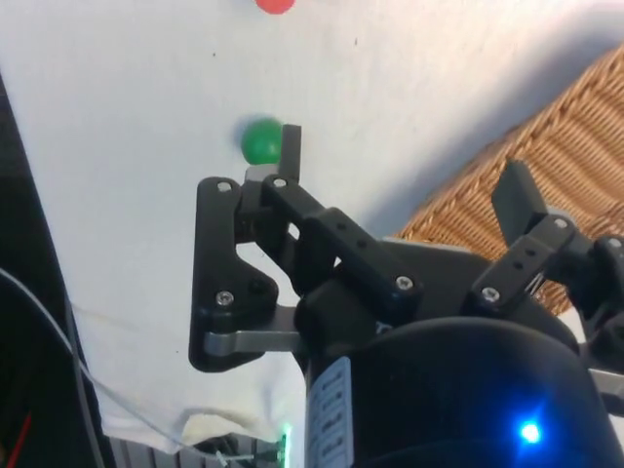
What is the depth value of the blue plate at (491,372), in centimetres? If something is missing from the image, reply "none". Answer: none
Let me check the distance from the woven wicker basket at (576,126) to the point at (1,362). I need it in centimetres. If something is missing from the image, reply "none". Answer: 112.1
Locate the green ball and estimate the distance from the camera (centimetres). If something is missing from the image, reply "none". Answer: (259,142), 49.2 centimeters
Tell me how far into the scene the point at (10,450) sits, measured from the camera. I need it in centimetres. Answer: 105.4
